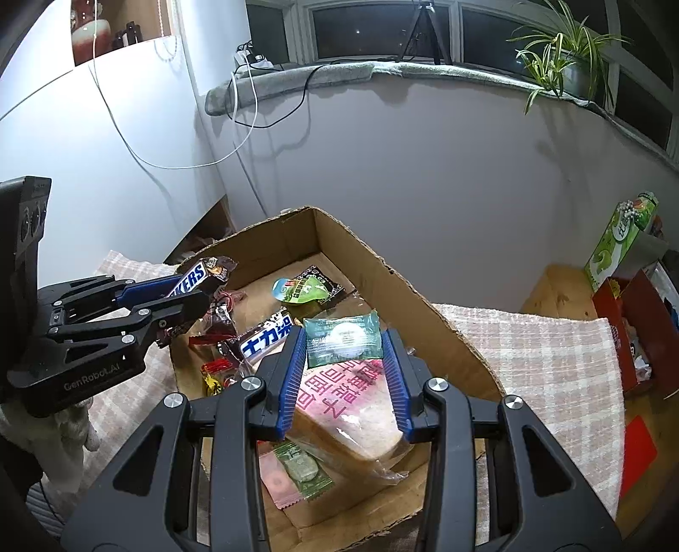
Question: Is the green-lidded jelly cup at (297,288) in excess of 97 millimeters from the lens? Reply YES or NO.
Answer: YES.

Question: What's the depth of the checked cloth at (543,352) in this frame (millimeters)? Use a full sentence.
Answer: The z-distance from the camera to the checked cloth at (543,352) is 180 millimeters.

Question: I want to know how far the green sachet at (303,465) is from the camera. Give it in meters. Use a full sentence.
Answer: The distance from the camera to the green sachet at (303,465) is 0.140 meters.

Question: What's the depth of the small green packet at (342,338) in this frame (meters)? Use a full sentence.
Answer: In this image, the depth of the small green packet at (342,338) is roughly 0.118 meters.

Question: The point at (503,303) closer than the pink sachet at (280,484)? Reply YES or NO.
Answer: NO.

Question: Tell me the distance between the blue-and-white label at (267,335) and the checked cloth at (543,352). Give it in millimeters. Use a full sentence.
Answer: Going straight from the blue-and-white label at (267,335) to the checked cloth at (543,352) covers 246 millimeters.

